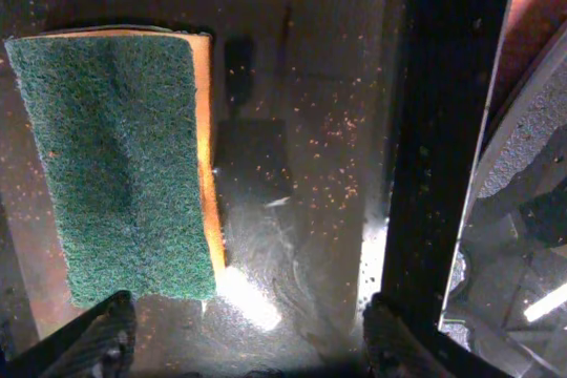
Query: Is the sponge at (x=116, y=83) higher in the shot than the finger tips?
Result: Yes
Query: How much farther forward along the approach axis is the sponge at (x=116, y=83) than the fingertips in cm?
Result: Approx. 2.7 cm
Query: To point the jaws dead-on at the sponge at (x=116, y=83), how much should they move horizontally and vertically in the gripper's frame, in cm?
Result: 3.6 cm left and 5.7 cm up
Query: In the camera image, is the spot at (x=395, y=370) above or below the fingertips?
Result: Below
